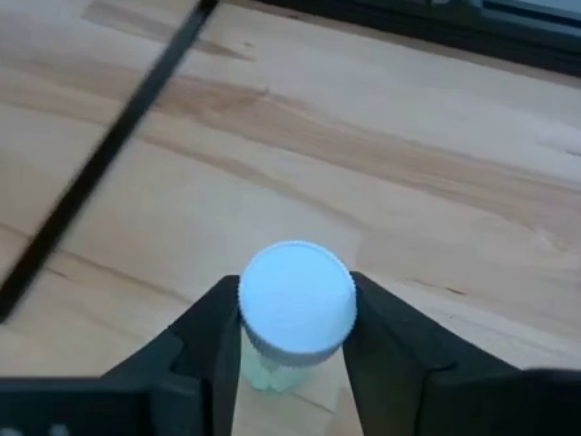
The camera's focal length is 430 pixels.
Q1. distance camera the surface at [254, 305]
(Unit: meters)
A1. 0.088m

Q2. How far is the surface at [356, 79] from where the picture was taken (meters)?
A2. 0.220m

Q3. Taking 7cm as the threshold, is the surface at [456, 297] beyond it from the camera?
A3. yes

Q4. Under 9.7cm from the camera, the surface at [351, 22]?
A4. no

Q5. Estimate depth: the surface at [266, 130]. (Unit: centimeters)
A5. 20.0cm

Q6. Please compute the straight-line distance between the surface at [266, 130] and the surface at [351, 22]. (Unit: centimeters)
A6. 9.1cm

